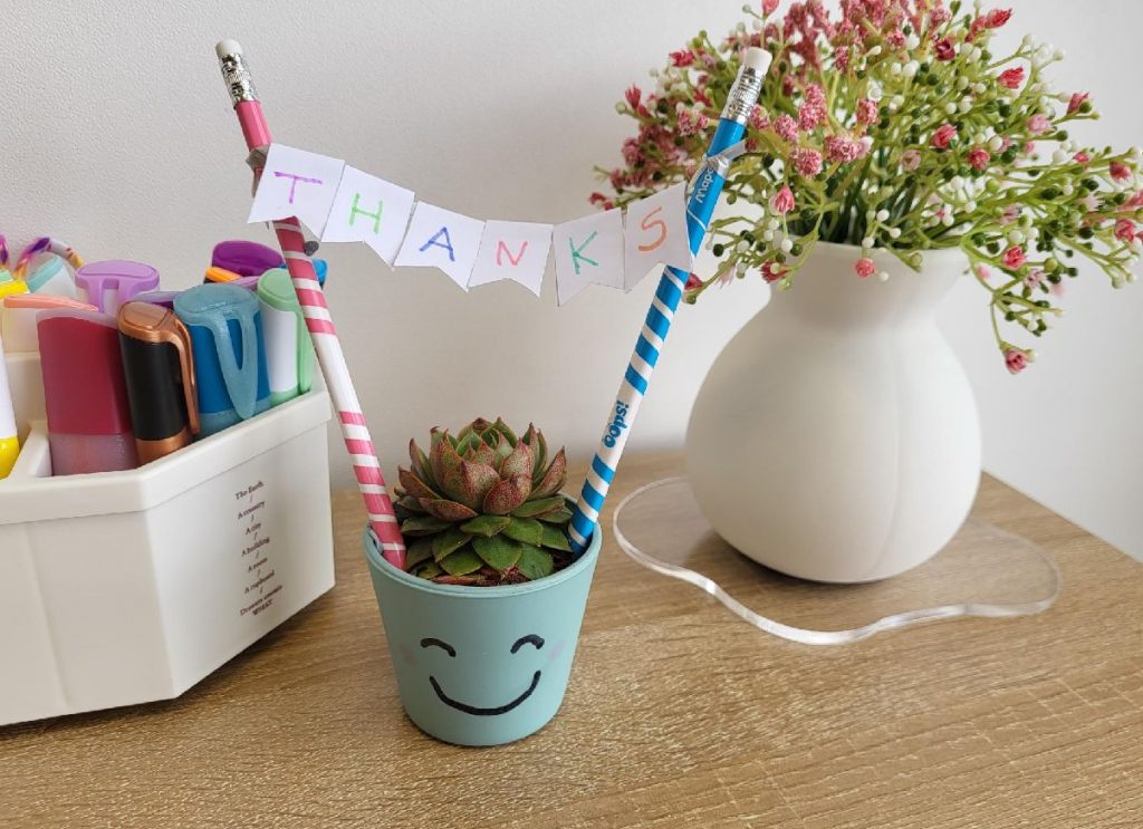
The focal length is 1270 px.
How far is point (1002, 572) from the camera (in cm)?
47.2
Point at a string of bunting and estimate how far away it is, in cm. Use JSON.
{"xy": [471, 237], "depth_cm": 35.9}
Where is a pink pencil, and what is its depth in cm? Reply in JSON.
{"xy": [316, 314], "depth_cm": 35.1}
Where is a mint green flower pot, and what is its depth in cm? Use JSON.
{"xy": [481, 647], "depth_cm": 35.3}
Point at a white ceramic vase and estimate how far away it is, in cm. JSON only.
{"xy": [841, 424], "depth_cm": 42.3}
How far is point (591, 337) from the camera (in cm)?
53.2
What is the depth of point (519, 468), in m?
0.357
